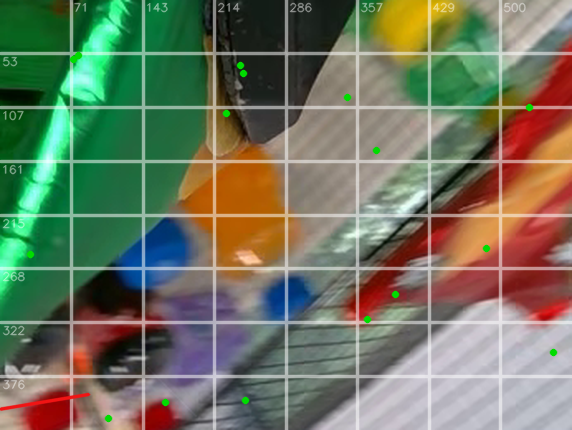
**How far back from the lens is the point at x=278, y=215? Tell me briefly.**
About 38.4 cm.

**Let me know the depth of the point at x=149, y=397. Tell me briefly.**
42.9 cm or so.

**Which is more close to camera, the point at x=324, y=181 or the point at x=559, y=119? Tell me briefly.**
The point at x=559, y=119 is nearer the lens.

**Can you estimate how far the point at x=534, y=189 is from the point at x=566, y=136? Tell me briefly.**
2.5 cm

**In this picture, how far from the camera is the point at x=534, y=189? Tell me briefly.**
It's roughly 20.5 cm from the lens.

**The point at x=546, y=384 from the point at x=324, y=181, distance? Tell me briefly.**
I get 31.1 cm.

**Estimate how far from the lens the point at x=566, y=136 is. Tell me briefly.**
I'd estimate 18.5 cm.

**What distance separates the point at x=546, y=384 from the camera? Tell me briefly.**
Approximately 66.2 cm.

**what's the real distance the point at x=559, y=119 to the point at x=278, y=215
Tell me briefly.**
Approximately 22.3 cm.

